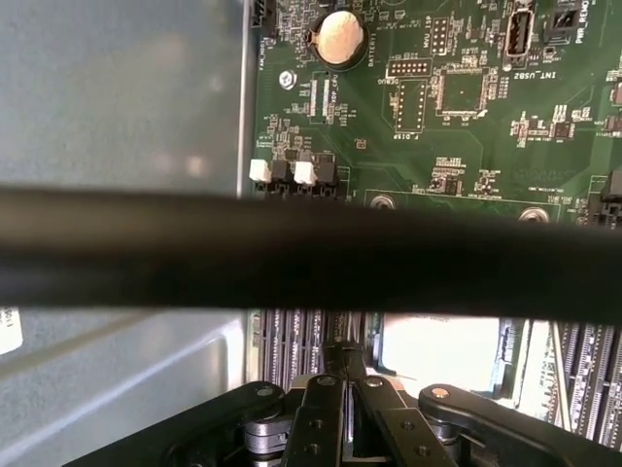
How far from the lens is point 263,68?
0.561 feet

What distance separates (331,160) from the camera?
0.16m

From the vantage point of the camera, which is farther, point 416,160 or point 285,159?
point 285,159

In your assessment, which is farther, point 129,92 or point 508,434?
point 129,92

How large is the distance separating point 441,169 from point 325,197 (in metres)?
0.05

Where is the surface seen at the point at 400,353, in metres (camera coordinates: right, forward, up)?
(0.037, 0.157, -0.047)

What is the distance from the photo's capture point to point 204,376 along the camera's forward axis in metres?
0.18

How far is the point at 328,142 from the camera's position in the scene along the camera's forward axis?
0.539ft

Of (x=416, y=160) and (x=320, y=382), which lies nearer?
(x=320, y=382)

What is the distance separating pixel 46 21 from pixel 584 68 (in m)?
0.16

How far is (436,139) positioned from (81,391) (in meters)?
0.15

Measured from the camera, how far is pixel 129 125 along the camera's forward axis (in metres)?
0.12

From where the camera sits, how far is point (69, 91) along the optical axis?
9.9 centimetres

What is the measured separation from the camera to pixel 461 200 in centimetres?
14.7

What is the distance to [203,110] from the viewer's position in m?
0.15

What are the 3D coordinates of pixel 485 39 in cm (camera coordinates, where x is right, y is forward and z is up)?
(6.3, 13.7, 7.2)

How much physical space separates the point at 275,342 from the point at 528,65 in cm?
15.5

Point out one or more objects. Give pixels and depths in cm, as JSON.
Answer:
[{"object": "cpu", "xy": [436, 351], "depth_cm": 15.1}]
